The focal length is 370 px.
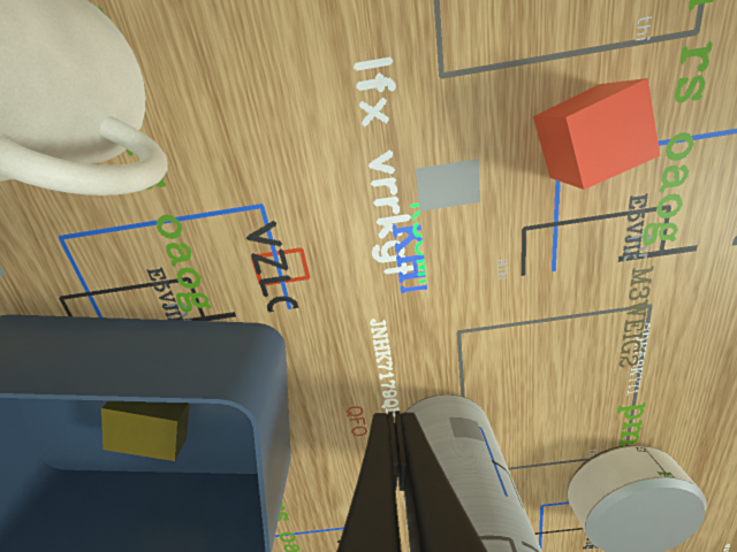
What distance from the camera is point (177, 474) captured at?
0.284 meters

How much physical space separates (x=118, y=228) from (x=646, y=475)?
0.375 meters

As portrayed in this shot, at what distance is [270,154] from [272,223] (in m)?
0.038

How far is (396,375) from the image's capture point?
256 millimetres

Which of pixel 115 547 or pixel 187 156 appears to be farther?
pixel 115 547

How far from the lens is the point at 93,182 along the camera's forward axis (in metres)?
0.119

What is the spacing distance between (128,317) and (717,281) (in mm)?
367

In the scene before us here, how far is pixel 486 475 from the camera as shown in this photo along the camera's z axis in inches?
7.93

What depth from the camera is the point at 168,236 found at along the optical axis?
0.214m

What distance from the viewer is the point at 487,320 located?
0.785 feet

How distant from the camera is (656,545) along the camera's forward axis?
0.279 meters

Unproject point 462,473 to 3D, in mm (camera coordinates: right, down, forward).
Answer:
(51, 106, 202)

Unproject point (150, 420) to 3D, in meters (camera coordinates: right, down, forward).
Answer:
(-0.140, 0.093, 0.240)

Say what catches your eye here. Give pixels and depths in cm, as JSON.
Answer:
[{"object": "block", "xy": [599, 133], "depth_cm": 16.3}, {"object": "can", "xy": [476, 470], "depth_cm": 20.3}, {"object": "bin", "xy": [133, 491], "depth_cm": 27.0}]

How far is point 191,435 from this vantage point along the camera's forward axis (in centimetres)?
27.1

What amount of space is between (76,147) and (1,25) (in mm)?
49

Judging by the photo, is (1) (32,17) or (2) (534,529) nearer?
(1) (32,17)

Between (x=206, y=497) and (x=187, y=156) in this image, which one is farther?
(x=206, y=497)
